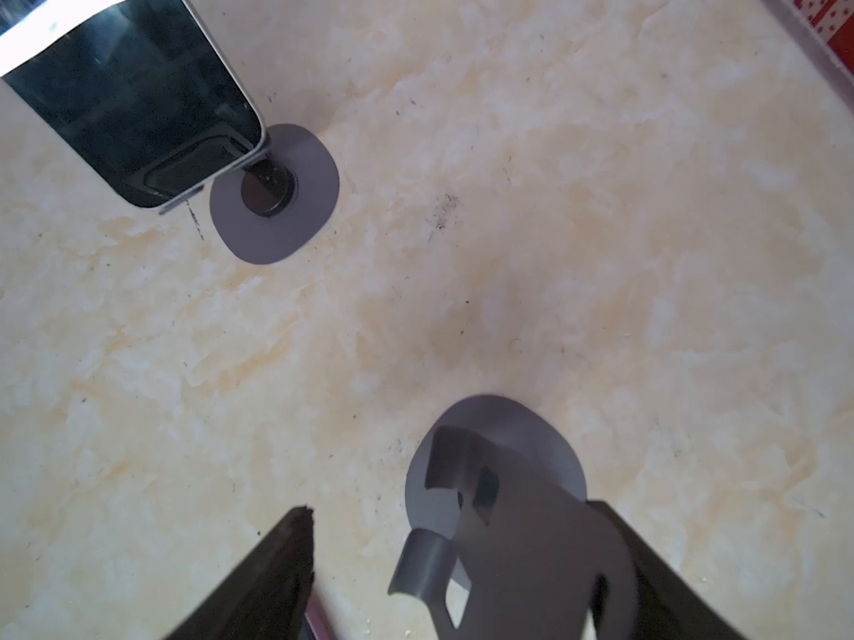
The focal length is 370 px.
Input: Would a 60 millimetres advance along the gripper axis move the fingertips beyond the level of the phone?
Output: no
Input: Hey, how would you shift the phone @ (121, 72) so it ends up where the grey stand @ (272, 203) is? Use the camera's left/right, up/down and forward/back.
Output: right by 22 millimetres / down by 23 millimetres / forward by 81 millimetres
